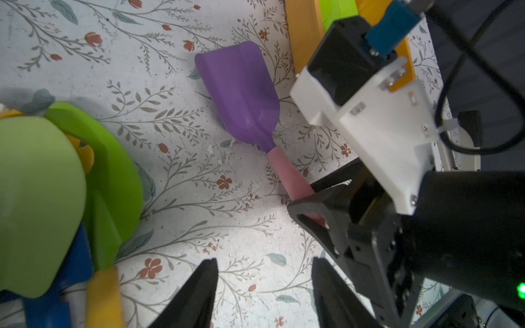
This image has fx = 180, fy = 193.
[INFO] offset from gripper axis to the shovel near 232,69: left: 28 mm / up: 85 mm
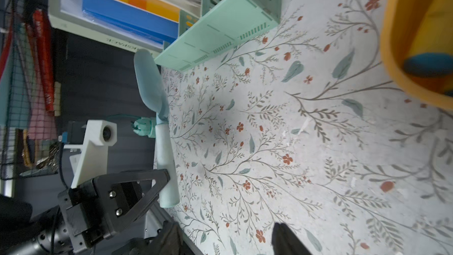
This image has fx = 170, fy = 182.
[INFO] offset from gripper axis to the mint-green file holder near 245,14: right: 24 mm / up: 124 mm
